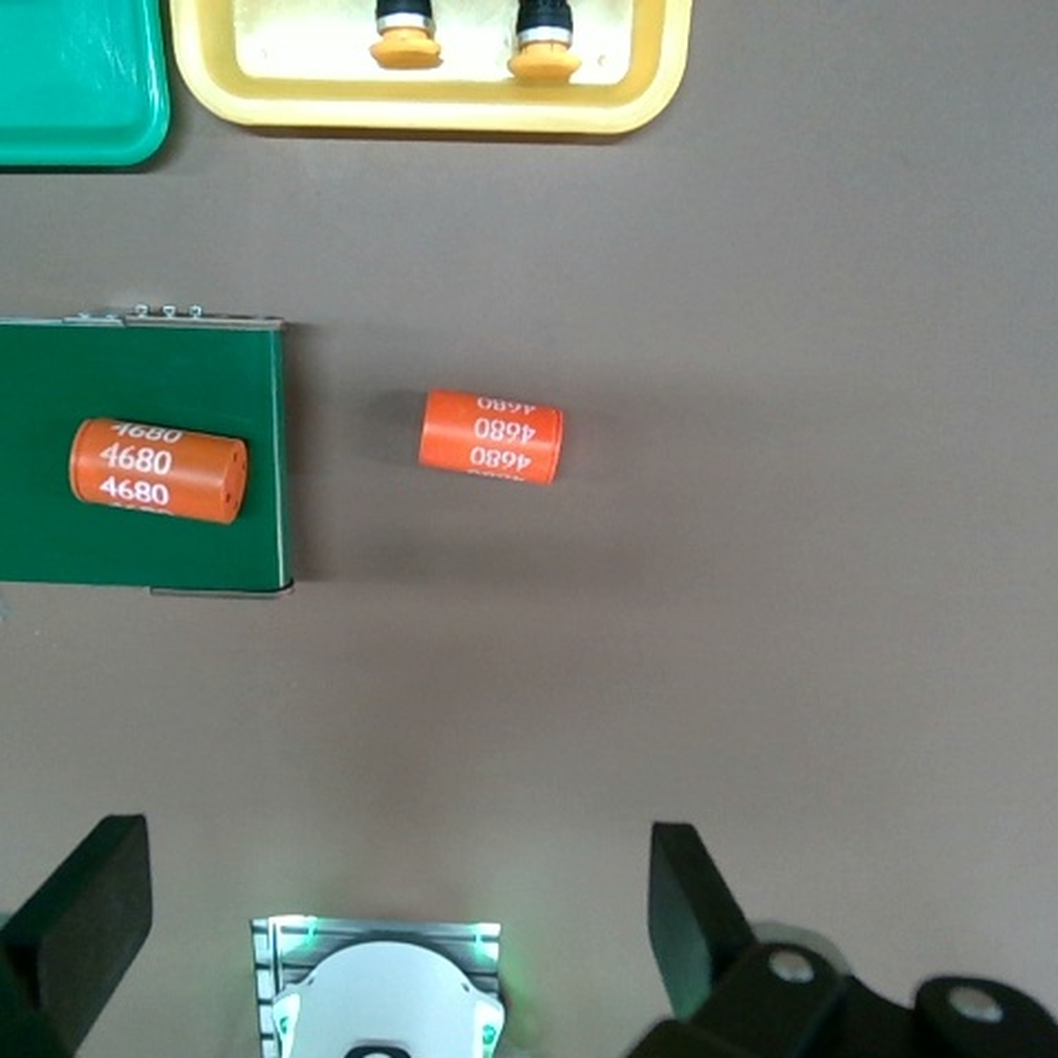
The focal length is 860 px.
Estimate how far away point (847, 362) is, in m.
0.52
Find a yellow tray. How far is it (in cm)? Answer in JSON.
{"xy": [274, 65], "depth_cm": 46.4}
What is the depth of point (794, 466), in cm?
53.9
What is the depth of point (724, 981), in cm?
10.5
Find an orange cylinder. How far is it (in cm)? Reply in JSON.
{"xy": [128, 463], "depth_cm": 45.0}
